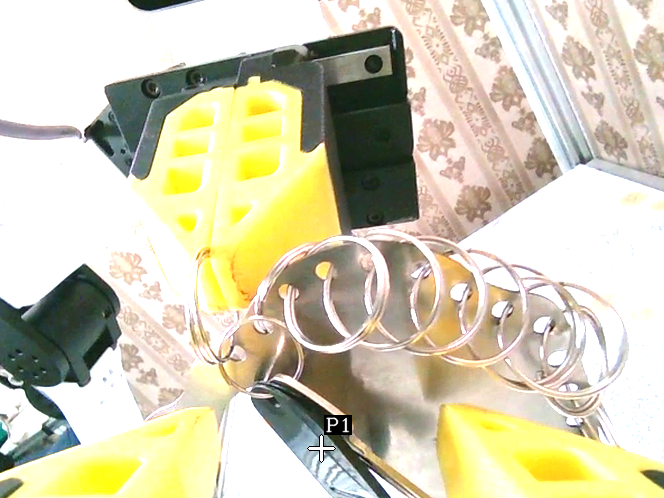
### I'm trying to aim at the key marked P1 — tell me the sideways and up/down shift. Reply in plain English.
0.1 cm to the left and 0.9 cm down in the tool frame.

